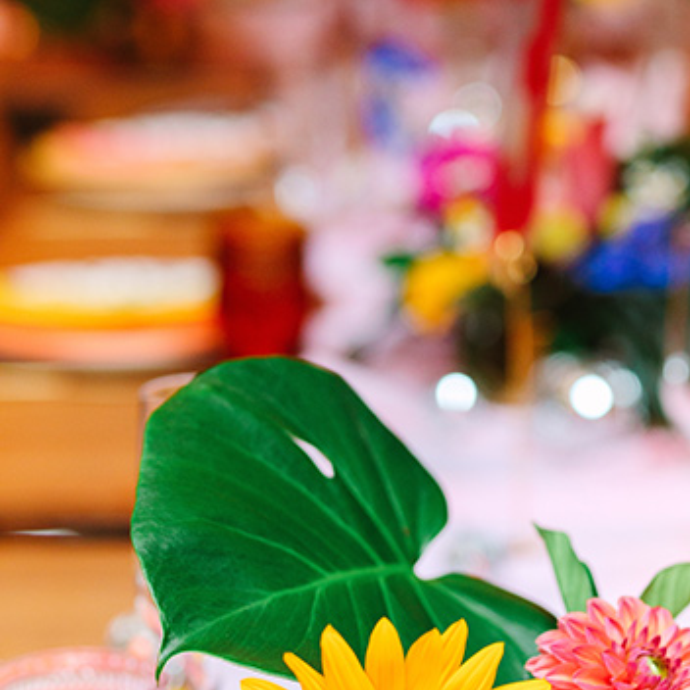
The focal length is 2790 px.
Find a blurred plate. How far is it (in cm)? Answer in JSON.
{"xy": [153, 161], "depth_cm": 293.9}
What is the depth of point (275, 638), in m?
1.013
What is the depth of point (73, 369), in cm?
202.4
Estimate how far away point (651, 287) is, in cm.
197.6
